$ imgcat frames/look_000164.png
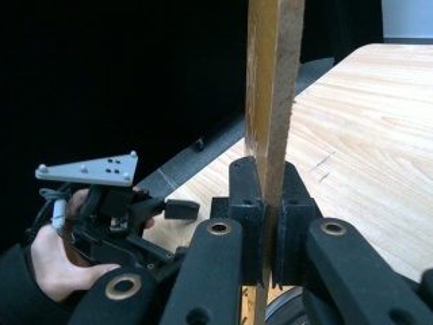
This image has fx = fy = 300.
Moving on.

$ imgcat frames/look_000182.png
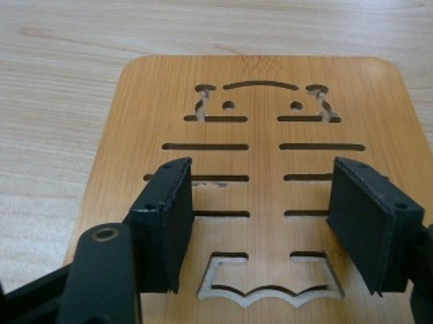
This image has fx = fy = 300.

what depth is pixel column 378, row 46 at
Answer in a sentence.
Along the camera's viewing axis, pixel column 378, row 46 is 0.158 meters out.
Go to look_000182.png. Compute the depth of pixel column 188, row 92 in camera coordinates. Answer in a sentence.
Pixel column 188, row 92 sits 0.143 meters from the camera.
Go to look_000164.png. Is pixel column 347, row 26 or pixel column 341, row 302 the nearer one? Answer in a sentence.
Of pixel column 347, row 26 and pixel column 341, row 302, the shallower in depth is pixel column 341, row 302.
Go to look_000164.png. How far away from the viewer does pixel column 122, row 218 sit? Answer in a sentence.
From the lens, pixel column 122, row 218 is about 0.286 meters away.
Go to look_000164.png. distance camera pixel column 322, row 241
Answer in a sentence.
Seen from the camera, pixel column 322, row 241 lies at a depth of 0.065 meters.
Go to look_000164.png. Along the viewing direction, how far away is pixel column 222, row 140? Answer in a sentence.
The camera's distance to pixel column 222, row 140 comes out to 1.662 meters.
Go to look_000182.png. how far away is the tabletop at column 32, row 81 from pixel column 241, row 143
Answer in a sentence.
Pixel column 241, row 143 and the tabletop at column 32, row 81 sit about 0.116 meters from each other.
